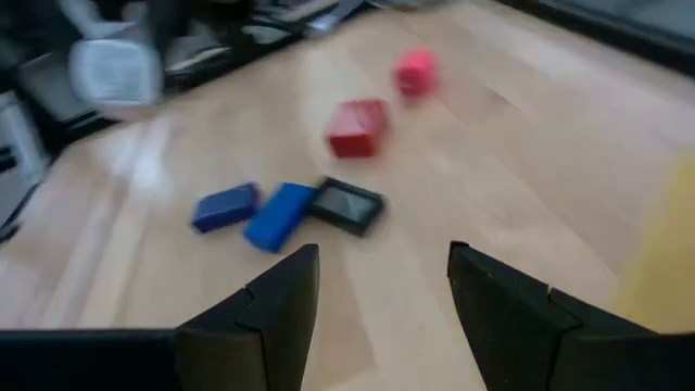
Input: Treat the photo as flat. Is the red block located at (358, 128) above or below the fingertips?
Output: Above
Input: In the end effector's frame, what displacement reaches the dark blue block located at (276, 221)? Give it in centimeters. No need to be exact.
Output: Left: 7 cm / down: 6 cm / forward: 16 cm
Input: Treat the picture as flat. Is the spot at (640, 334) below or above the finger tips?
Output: Below
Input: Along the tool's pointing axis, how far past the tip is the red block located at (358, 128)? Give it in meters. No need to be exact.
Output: About 0.22 m
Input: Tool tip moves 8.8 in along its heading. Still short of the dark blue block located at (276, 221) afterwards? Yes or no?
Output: No
